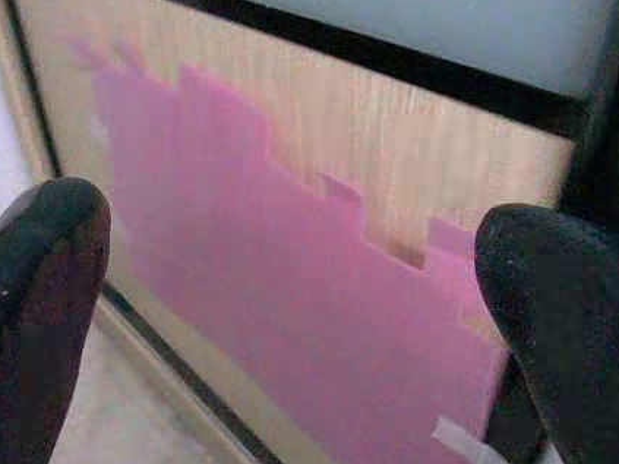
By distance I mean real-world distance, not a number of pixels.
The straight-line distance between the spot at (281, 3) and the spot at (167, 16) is 0.151 meters.
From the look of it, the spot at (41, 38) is 0.761 meters from the camera.
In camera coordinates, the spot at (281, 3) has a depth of 0.403 meters.
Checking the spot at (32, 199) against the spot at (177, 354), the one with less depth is the spot at (32, 199).
